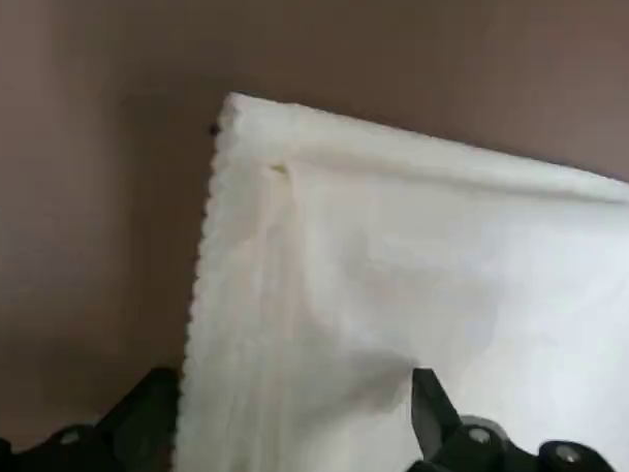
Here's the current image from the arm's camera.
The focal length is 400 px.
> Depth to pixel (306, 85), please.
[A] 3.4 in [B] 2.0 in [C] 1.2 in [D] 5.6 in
[D]
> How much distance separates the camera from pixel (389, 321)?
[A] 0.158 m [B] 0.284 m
[A]
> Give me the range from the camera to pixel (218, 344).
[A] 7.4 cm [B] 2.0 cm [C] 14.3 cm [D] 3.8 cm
[C]
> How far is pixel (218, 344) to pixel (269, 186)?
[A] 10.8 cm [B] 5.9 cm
[B]
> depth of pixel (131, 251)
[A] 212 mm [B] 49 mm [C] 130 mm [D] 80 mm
[C]
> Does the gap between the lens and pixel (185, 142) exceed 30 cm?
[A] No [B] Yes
[A]
